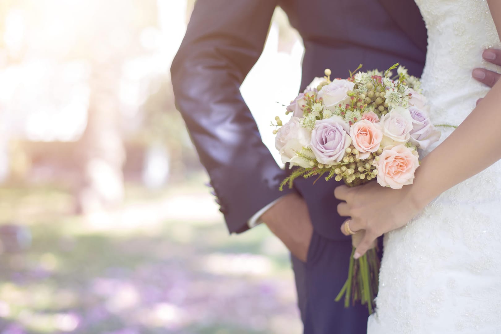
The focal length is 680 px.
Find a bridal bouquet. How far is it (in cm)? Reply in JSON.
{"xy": [357, 143], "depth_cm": 75.5}
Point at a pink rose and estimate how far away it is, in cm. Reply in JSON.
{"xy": [292, 142], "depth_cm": 80.6}
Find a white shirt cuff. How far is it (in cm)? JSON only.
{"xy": [259, 213], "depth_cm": 92.6}
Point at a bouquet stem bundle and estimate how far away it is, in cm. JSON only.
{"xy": [361, 281], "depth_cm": 88.6}
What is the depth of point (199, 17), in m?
0.948
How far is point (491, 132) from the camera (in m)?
0.721
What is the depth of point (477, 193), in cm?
77.9
